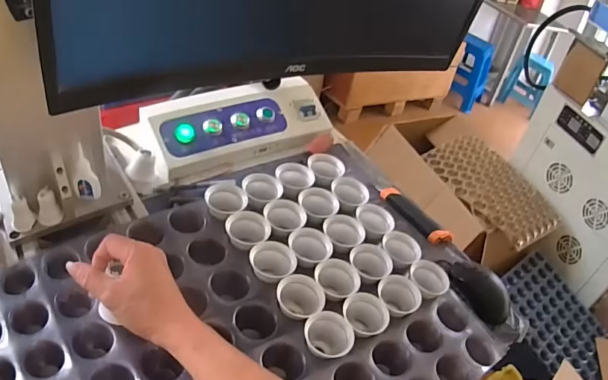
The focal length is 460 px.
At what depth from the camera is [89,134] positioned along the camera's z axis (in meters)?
0.495

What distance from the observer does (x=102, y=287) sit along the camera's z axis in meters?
0.377

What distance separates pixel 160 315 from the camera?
0.375 m

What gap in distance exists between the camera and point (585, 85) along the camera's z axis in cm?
143.8

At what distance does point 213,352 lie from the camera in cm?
35.7

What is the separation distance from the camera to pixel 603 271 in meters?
1.546

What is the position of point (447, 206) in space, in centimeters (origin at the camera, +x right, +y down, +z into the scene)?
(50.0, 4.1, 154.9)

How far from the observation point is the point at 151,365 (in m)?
0.399

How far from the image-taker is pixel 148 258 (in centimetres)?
40.0

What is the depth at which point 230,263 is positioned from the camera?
514 mm
